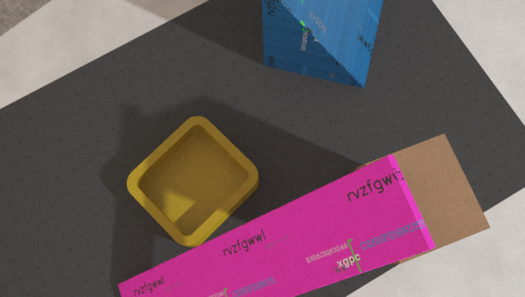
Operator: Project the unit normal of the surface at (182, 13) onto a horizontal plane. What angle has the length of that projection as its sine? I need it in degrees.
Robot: About 6 degrees.
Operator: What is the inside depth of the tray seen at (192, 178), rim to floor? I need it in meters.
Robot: About 0.017 m.
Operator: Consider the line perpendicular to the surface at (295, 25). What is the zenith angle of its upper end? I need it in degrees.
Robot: About 90 degrees.
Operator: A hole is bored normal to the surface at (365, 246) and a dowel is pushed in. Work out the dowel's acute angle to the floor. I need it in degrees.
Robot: About 53 degrees.
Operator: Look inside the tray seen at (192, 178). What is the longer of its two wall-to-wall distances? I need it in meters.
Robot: About 0.068 m.
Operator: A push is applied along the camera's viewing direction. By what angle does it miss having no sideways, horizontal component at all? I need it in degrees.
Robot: About 14 degrees.
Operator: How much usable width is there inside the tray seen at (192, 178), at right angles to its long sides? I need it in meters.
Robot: About 0.061 m.
